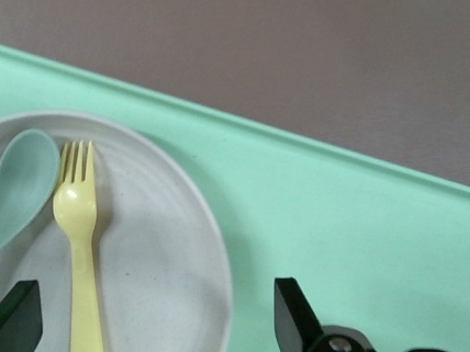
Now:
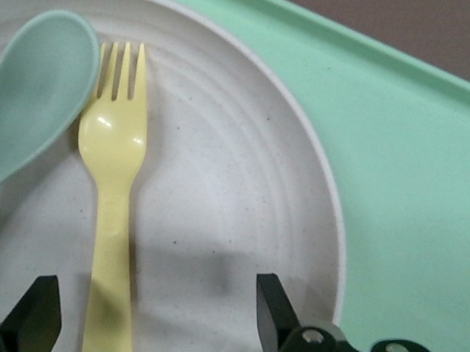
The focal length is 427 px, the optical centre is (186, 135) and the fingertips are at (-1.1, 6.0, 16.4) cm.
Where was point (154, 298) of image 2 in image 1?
[117, 313]
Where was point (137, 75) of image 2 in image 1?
[87, 163]
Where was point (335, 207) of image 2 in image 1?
[220, 242]
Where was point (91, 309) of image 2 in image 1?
[73, 324]
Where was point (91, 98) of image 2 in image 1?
[58, 182]
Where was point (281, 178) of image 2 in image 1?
[193, 223]
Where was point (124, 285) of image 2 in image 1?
[92, 306]
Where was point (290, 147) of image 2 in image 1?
[191, 202]
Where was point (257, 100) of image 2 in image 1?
[167, 172]
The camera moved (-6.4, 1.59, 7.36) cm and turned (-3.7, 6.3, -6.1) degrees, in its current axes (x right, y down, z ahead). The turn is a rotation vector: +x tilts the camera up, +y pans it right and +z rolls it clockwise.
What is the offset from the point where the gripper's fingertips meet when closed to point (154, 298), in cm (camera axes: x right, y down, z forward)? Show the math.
Match in image 1: (117, 313)
Lens distortion: small
Without the rotation = (117, 313) rotated by (3.7, -6.3, 6.1) degrees = (53, 275)
Shift in x = 53 − 154 = -101 px
Pixels from centre = 53 − 186 = -133 px
Depth = (focal length × move right − pixels from centre × move ahead) / shift = (427 × (-6.4) − (-133) × 7.36) / (-101) = (-2732.8 − (-978.88)) / (-101) = -1753.92 / (-101) = 17.4 cm
Right of the camera = (x − centre x) × depth / focal length = (154 − 186) × 17.4 / 427 = -1.3 cm
Down from the camera = (y − centre y) × depth / focal length = (298 − 135) × 17.4 / 427 = 6.6 cm
Offset = (right, down, depth) − fingertips = (-1.3, 6.6, 17.4) − (-1.1, 6.0, 16.4) = (-0.2, 0.6, 1.0) cm
Between the fingers? maybe
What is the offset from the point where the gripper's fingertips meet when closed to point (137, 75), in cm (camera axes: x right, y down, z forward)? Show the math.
Match in image 1: (87, 163)
Lens distortion: small
Without the rotation = (87, 163) rotated by (3.7, -6.3, 6.1) degrees = (35, 122)
Shift in x = 35 − 137 = -102 px
Pixels from centre = 35 − 186 = -151 px
Depth = (focal length × move right − pixels from centre × move ahead) / shift = (427 × (-6.4) − (-151) × 7.36) / (-102) = (-2732.8 − (-1111.36)) / (-102) = -1621.44 / (-102) = 15.9 cm
Right of the camera = (x − centre x) × depth / focal length = (137 − 186) × 15.9 / 427 = -1.8 cm
Down from the camera = (y − centre y) × depth / focal length = (75 − 135) × 15.9 / 427 = -2.2 cm
Offset = (right, down, depth) − fingertips = (-1.8, -2.2, 15.9) − (-1.1, 6.0, 16.4) = (-0.7, -8.2, -0.5) cm
Between the fingers? no
